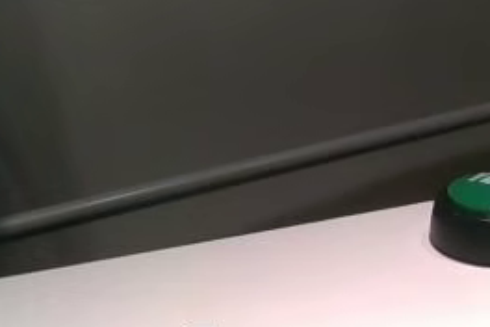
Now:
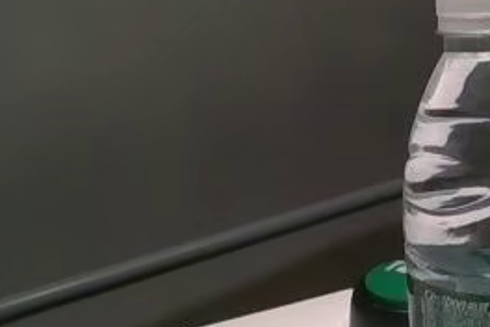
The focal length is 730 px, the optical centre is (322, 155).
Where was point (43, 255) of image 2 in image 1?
[127, 161]
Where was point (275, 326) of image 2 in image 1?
[354, 230]
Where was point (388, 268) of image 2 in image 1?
[473, 179]
